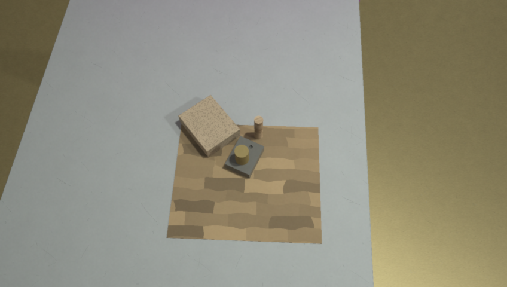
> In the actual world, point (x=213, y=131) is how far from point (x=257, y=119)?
10.5 cm
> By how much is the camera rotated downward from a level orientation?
65 deg
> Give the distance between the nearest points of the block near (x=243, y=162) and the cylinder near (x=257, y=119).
1.8 cm
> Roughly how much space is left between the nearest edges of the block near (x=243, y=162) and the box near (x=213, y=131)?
0.9 cm
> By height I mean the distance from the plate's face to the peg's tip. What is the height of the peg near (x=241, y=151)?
4.0 cm
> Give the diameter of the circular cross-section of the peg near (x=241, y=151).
2.9 cm
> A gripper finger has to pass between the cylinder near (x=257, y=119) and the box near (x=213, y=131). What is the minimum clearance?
3.1 cm
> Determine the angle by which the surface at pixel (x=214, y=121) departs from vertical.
90 deg
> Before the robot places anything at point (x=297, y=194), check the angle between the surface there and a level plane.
0 deg
